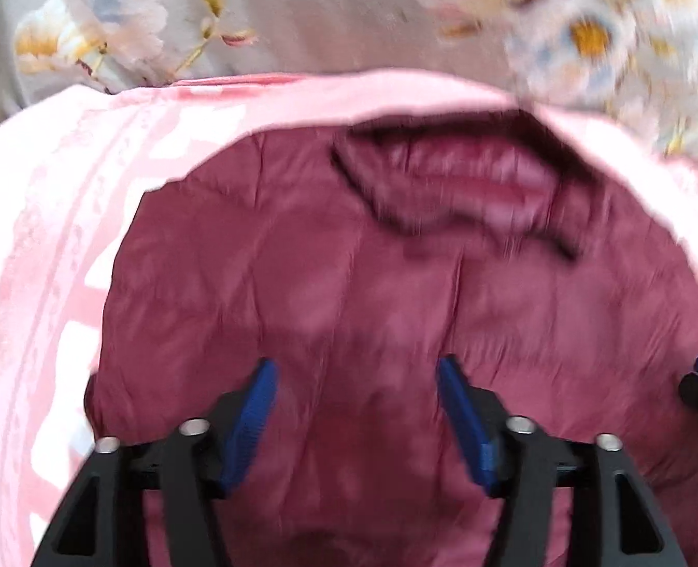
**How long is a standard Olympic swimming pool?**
50 metres

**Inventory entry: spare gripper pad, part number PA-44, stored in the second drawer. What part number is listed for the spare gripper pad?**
PA-44

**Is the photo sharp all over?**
No, it looks soft and blurry in places, including the gripper fingers and parts of the jacket.

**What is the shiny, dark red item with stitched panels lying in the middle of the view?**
It is a quilted puffer jacket.

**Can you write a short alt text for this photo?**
A robot gripper with two blue-tipped fingers is held over a maroon quilted jacket on pink and white fabric.

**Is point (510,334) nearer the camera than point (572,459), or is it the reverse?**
Point (572,459).

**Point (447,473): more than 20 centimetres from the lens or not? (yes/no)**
No.

